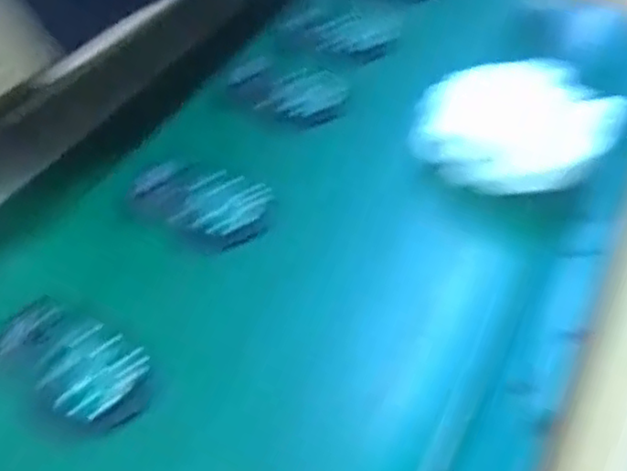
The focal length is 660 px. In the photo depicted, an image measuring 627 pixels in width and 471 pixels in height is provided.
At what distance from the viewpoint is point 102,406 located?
417 millimetres

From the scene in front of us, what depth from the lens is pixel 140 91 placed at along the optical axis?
2.213ft

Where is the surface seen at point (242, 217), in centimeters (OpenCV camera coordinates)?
(-5.6, -1.4, 53.1)

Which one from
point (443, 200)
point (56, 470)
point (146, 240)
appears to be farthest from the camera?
point (443, 200)

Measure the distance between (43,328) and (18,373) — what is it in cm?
3.5

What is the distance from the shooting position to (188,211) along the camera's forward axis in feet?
1.771

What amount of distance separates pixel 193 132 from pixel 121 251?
13.3cm

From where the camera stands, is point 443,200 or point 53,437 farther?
point 443,200

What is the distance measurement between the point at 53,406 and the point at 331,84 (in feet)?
1.313

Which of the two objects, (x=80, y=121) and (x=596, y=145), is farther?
(x=80, y=121)

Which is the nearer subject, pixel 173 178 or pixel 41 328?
pixel 41 328

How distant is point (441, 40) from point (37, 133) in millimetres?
448

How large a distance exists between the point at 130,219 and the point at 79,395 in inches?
6.10

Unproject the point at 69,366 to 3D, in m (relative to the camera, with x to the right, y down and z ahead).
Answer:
(-0.163, 0.087, 0.443)

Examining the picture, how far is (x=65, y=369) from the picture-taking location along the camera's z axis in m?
0.442

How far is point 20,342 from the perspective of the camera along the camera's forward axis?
44.9cm

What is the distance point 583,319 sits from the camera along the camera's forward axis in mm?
462

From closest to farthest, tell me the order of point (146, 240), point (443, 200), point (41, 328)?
point (41, 328)
point (146, 240)
point (443, 200)

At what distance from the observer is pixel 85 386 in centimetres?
42.9

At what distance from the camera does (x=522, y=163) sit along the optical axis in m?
0.539

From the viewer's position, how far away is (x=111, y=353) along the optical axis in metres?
0.442

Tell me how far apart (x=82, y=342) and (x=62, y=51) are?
23.1cm

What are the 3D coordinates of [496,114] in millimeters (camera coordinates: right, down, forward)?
(153, -101, 549)
